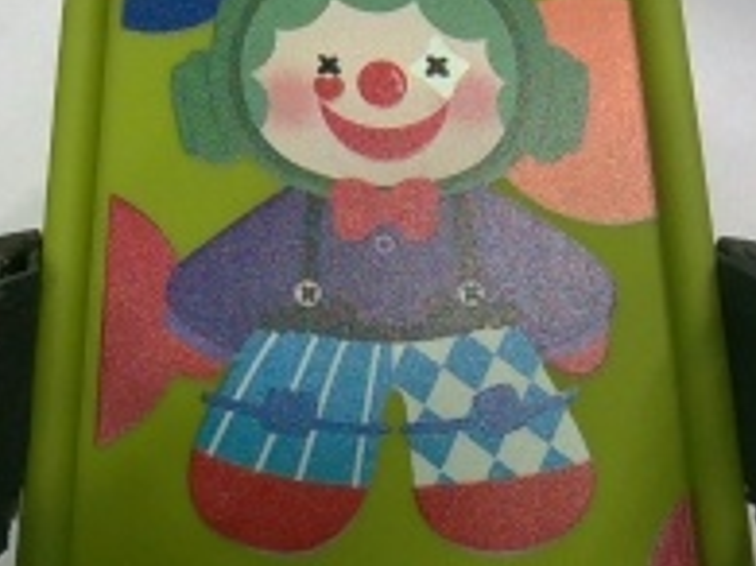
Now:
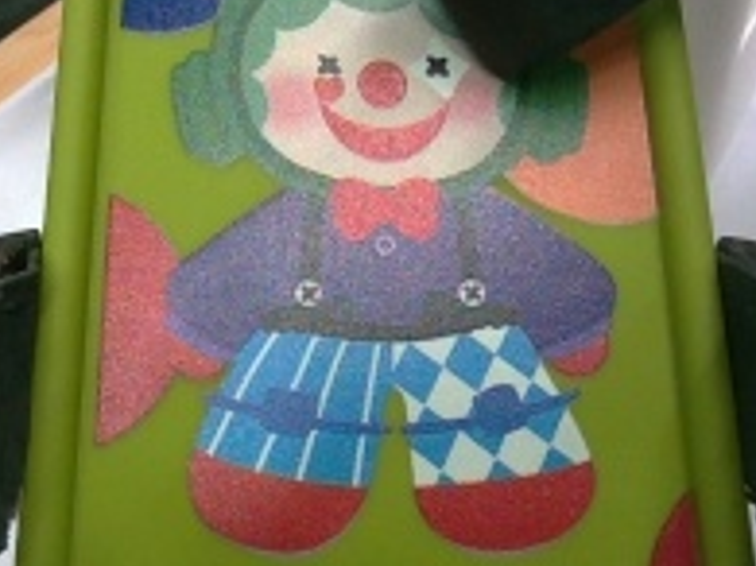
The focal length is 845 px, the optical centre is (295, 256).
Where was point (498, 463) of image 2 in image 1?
moved
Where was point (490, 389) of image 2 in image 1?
moved
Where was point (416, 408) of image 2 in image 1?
moved
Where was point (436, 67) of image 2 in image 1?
moved
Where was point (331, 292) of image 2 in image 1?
moved
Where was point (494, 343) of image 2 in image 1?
moved
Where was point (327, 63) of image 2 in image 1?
moved
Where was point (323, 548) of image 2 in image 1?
moved
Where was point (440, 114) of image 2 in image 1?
moved
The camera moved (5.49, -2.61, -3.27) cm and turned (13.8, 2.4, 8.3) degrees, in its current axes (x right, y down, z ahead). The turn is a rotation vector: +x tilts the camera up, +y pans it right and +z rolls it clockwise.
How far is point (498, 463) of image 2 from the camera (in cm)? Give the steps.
Same point in image 1: it moved, so can't triangulate
Depth ≈ 8.3 cm
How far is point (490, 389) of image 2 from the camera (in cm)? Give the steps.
Same point in image 1: it moved, so can't triangulate
Depth ≈ 8.4 cm
